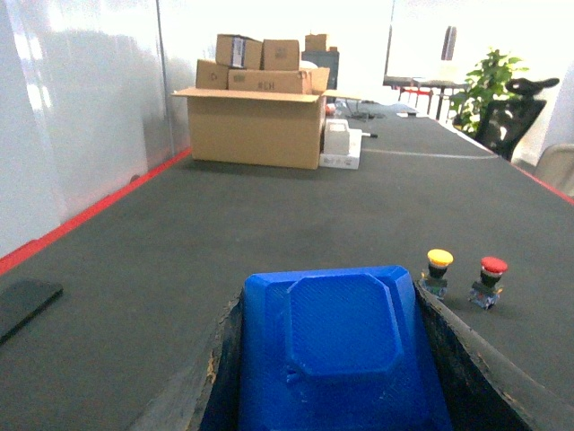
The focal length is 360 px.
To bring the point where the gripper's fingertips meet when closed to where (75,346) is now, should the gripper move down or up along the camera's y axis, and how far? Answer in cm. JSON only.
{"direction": "down", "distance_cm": 14.4}

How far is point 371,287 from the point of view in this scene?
83mm

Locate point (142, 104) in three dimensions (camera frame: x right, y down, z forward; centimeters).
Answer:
(-47.2, -37.0, 112.2)

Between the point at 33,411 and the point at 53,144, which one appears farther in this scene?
the point at 53,144

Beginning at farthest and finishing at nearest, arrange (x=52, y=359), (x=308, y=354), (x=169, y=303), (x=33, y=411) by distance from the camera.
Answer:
(x=169, y=303), (x=52, y=359), (x=33, y=411), (x=308, y=354)

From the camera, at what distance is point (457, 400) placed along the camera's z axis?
0.071 m

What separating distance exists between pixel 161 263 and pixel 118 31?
2.310 feet

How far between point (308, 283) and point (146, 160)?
121.7cm

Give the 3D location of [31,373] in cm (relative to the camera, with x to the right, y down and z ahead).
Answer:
(-32.4, 18.4, 44.8)

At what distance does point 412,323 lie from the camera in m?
0.082

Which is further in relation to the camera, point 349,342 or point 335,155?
point 335,155

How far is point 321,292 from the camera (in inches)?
3.21

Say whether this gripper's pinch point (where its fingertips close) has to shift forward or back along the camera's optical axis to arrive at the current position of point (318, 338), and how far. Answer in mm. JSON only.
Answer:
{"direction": "back", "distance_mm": 23}

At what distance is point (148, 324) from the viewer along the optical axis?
1.750ft

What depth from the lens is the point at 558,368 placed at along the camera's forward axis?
1.577 ft

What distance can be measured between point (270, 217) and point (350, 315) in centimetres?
81.2

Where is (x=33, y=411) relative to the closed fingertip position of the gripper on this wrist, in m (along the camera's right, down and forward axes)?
(-0.298, 0.186, 0.303)

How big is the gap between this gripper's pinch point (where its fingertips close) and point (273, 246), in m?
0.662

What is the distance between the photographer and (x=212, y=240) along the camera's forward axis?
0.778 metres

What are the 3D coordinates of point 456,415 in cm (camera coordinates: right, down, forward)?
(3.2, 3.8, 7.1)

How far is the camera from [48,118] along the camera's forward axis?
2.554 ft

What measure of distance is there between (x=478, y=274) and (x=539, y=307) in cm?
11.2

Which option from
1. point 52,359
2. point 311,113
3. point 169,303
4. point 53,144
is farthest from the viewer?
point 311,113

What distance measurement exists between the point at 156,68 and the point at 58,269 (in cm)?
79.6

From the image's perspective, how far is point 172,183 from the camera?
3.579 feet

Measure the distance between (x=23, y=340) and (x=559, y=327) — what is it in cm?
77.8

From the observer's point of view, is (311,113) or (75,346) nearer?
(75,346)
